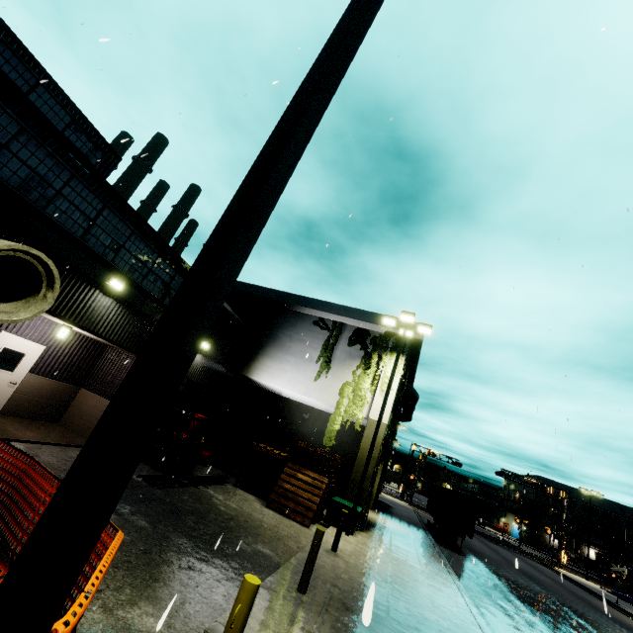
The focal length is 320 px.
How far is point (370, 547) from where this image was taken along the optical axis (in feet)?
40.9

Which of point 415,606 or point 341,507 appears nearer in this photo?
point 415,606

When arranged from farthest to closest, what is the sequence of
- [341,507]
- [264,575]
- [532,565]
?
1. [532,565]
2. [341,507]
3. [264,575]

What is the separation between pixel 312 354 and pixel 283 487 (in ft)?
25.3

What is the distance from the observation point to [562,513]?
39562mm

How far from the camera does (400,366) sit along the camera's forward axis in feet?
56.4

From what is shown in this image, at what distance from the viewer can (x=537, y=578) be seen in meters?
24.9

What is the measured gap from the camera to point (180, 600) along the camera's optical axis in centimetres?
505

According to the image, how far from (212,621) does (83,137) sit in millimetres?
15254

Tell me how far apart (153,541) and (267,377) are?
41.6 feet

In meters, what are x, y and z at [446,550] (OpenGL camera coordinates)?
(8.51, -15.31, -20.72)

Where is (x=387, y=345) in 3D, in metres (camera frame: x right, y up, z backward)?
(3.99, -1.65, -17.88)

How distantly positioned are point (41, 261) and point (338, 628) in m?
7.88

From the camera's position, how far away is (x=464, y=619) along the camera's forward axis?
877 centimetres

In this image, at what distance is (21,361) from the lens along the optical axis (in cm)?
1079

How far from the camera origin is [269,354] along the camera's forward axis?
19.8 meters

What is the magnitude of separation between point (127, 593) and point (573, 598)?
30710 millimetres

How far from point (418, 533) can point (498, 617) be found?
10742mm

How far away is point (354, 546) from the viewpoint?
38.4ft

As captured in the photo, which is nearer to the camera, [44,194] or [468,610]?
[44,194]

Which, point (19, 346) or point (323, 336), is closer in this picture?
point (19, 346)

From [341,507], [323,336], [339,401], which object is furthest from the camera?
[323,336]

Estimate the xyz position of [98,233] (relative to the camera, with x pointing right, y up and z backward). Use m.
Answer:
(-7.12, 2.69, -10.33)
